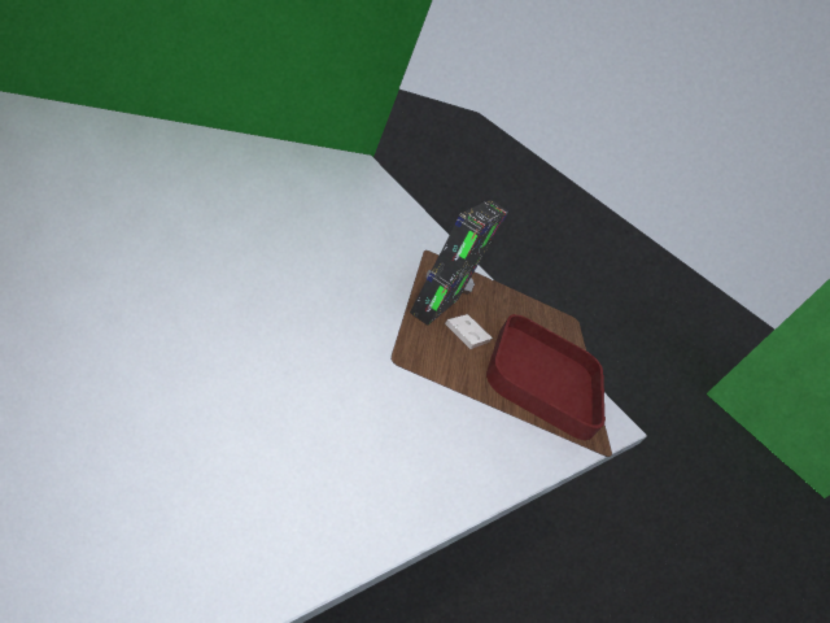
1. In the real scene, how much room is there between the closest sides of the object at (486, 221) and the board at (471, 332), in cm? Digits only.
1.9
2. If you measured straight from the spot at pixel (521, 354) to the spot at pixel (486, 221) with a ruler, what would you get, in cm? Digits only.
28.4
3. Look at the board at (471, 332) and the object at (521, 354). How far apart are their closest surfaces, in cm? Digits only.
1.2
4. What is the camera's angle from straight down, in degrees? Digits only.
58
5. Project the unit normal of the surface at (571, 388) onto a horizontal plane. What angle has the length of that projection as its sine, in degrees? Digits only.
0
